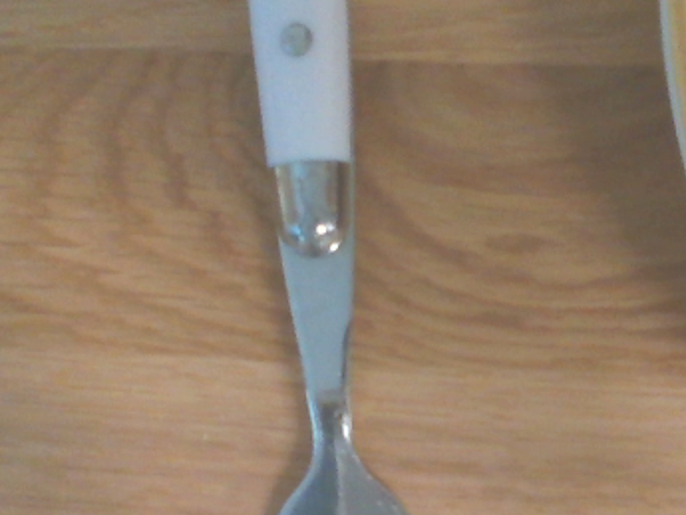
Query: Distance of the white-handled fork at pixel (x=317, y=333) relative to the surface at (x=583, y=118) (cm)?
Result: 5.3 centimeters.
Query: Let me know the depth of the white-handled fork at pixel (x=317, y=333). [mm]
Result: 181 millimeters.
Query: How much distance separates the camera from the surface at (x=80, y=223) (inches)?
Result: 7.4 inches.
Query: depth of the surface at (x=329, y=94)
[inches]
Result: 7.0 inches.
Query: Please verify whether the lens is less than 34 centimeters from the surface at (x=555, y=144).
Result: Yep.
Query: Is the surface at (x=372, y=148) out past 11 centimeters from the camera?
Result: Yep.
